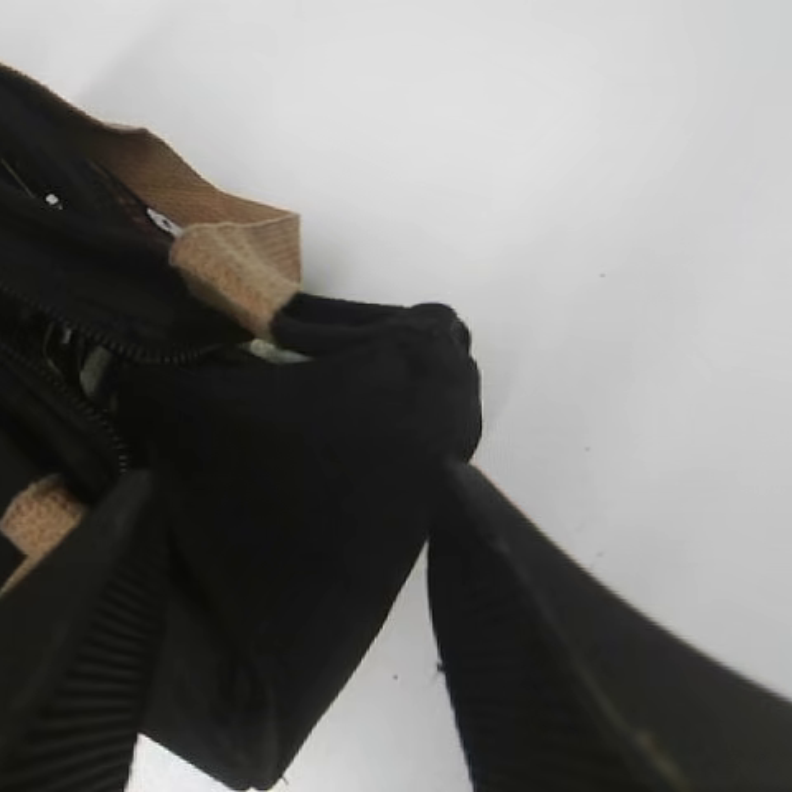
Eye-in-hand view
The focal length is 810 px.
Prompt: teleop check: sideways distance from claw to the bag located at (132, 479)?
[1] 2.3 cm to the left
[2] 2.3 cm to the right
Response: 1

